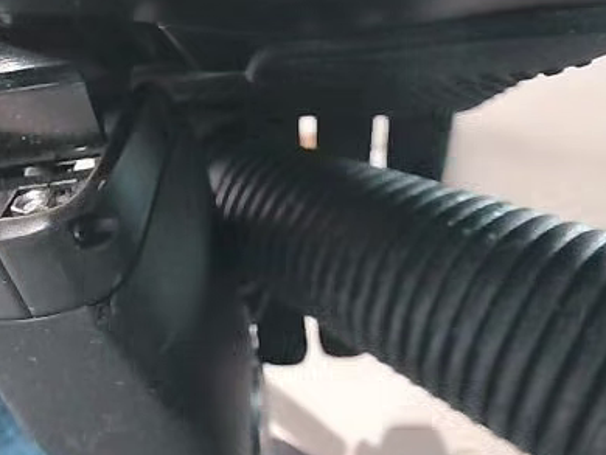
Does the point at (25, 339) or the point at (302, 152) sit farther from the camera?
The point at (302, 152).
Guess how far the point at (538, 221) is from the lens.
Approximately 6.8 cm.
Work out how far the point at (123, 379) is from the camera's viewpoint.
Approximately 6.9 cm.
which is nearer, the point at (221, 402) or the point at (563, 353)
The point at (563, 353).
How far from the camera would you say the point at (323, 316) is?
Approximately 7.8 cm.
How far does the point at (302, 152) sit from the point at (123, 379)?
Approximately 5.0 cm.
